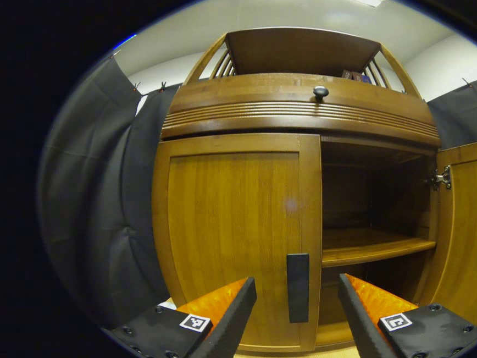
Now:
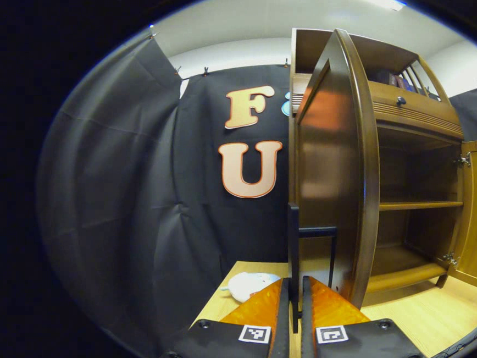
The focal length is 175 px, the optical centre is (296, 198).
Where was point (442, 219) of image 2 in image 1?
[407, 259]
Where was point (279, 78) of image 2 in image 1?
hidden
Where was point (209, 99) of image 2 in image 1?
[160, 117]
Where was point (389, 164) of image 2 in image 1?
[338, 185]
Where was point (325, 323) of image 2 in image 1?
on the gripper
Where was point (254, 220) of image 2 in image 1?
hidden
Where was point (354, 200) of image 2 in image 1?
moved
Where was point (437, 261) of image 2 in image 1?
hidden
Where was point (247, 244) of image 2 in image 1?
hidden
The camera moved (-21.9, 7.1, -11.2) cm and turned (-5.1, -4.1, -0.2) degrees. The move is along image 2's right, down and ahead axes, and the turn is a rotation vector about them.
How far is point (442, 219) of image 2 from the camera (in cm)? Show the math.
Match in image 1: (407, 259)
Lens distortion: too large to triangulate
Estimated depth ≈ 50.4 cm
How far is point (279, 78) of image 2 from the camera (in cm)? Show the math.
Match in image 1: hidden, so can't triangulate
Estimated depth ≈ 83.1 cm
